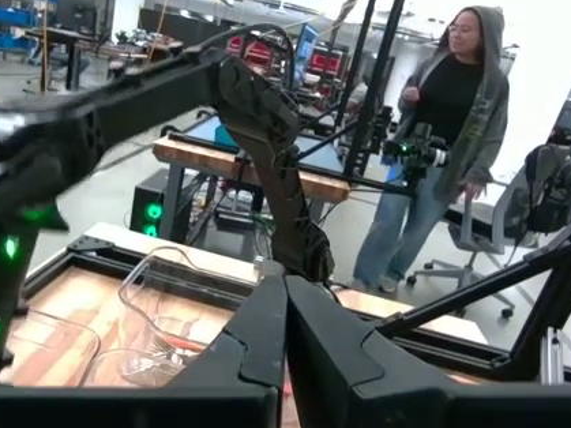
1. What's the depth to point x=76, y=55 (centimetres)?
About 480.6 cm.
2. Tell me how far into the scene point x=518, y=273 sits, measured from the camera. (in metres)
Point x=518, y=273 sits about 0.650 m away.
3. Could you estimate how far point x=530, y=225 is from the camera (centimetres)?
259.3 cm.
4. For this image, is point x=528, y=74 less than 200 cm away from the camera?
No.
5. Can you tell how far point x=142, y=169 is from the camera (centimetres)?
411.8 cm.
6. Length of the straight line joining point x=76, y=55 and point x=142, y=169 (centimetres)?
That's roughly 183.3 cm.
